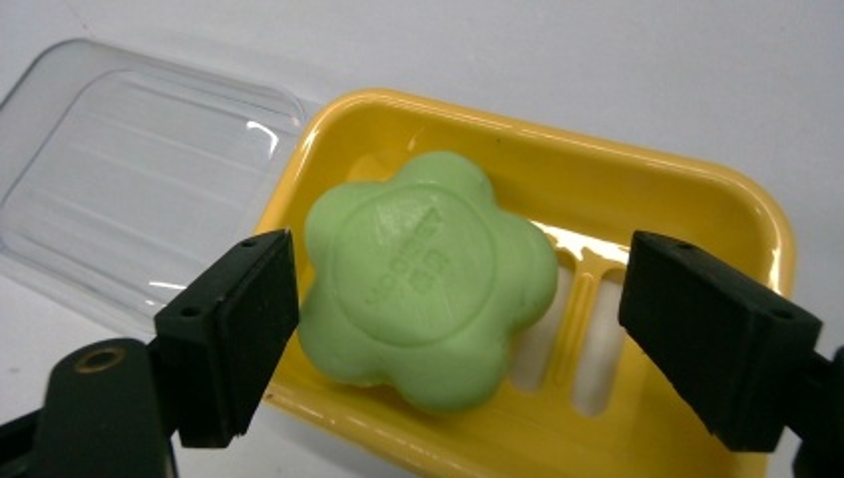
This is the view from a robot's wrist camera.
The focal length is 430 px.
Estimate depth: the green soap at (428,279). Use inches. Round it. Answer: 4
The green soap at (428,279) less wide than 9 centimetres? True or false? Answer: True
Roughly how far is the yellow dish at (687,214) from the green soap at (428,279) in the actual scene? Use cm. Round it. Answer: 7
